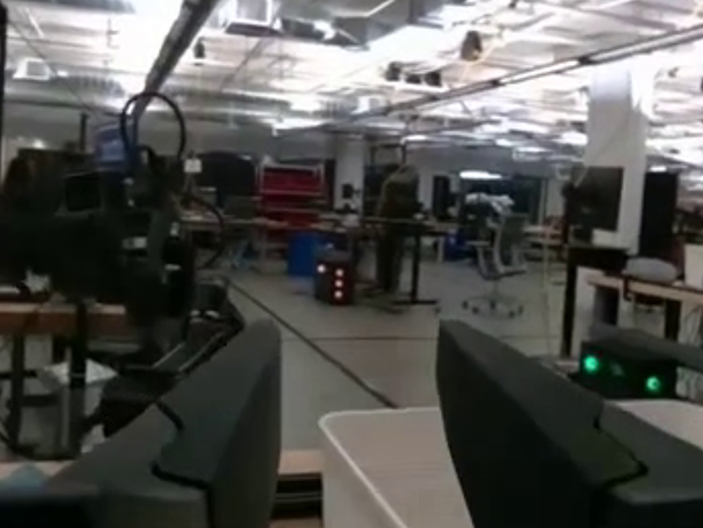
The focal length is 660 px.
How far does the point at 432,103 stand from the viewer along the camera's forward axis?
6053mm

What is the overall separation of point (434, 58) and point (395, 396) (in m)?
3.382

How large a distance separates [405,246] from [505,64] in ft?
6.047

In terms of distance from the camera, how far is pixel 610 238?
4.118 meters

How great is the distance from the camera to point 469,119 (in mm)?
6082

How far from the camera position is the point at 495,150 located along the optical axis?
613.8cm

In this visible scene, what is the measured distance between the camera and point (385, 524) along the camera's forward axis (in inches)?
12.01

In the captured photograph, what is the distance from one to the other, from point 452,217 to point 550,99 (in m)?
1.372

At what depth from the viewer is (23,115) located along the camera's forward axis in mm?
5049

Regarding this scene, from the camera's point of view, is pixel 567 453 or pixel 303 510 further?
pixel 303 510

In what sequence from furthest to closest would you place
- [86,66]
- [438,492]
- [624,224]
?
[86,66]
[624,224]
[438,492]

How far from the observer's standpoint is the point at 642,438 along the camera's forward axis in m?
0.069

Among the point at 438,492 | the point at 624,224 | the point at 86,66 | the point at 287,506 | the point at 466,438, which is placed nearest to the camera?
the point at 466,438

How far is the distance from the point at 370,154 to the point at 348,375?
2.632 meters

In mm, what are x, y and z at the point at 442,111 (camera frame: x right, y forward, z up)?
(820, 6067, 1392)

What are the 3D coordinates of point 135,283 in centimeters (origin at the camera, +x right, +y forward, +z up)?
(-18.3, 55.4, -1.6)

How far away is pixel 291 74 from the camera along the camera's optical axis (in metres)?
5.887

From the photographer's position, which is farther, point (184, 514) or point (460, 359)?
point (460, 359)

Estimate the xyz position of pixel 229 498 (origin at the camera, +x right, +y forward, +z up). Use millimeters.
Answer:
(-12, 65, -23)

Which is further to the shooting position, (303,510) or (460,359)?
(303,510)

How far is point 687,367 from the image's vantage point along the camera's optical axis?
10.676 ft

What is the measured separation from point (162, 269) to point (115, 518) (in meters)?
0.549

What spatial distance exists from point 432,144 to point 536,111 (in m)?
0.969
